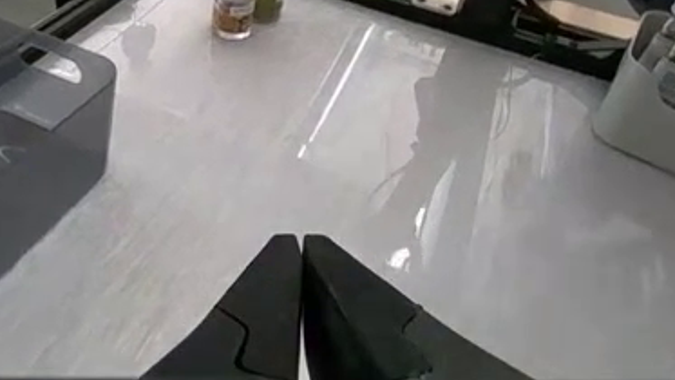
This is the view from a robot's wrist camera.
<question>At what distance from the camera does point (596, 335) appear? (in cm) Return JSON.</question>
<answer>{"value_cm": 40.7}</answer>
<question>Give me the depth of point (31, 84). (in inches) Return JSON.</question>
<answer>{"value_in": 15.9}</answer>
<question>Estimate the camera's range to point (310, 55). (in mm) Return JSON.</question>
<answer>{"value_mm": 580}</answer>
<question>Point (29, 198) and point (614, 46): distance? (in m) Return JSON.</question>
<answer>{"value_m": 0.613}</answer>
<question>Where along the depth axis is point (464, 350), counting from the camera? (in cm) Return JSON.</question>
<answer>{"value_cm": 6.8}</answer>
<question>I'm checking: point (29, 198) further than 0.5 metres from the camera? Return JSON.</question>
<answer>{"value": false}</answer>
